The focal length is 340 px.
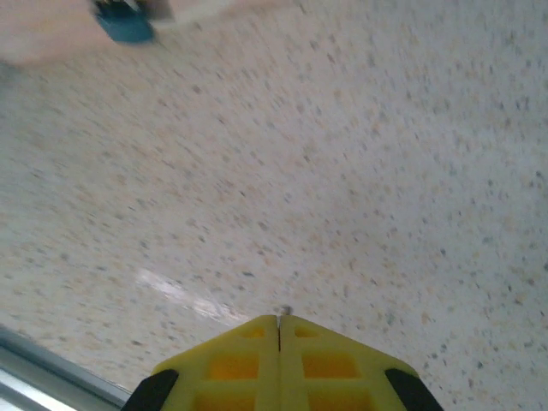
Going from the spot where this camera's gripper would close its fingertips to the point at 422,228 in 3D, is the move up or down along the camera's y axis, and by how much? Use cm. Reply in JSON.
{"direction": "up", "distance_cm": 2.5}

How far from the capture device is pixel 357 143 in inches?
6.92

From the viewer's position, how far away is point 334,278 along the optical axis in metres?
0.18

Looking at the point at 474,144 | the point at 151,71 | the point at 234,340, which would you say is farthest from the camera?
the point at 151,71

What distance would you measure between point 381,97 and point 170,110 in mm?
120

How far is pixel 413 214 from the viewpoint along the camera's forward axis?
0.559 ft

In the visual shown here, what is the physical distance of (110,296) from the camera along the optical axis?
8.24 inches

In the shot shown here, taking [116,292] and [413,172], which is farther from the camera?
[116,292]

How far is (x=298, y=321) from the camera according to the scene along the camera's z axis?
0.09m

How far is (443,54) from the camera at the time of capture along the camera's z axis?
0.545 ft

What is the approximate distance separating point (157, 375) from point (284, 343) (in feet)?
0.09

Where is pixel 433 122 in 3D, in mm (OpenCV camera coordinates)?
(80, -44, 168)

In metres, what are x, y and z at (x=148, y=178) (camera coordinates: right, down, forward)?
(-0.077, -0.018, 0.202)

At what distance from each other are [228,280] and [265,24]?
0.15 meters

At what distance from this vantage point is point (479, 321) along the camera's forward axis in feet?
0.54

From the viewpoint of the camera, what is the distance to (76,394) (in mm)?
215

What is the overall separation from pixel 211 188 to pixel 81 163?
90mm

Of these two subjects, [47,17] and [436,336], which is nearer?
[436,336]

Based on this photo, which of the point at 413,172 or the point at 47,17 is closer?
the point at 413,172

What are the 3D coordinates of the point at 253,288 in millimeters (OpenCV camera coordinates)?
(-12, 45, 189)

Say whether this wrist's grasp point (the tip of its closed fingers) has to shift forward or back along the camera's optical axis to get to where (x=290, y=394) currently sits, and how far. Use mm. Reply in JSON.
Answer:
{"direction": "back", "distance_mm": 37}

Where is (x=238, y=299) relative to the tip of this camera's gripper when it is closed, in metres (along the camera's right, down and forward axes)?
(-0.022, 0.017, 0.098)

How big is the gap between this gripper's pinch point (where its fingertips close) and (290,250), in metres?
0.09

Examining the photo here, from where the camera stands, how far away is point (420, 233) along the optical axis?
0.17 m

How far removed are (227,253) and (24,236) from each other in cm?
14.5

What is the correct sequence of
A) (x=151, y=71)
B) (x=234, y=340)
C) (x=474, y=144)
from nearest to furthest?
(x=234, y=340) < (x=474, y=144) < (x=151, y=71)

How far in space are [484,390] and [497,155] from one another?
0.12m
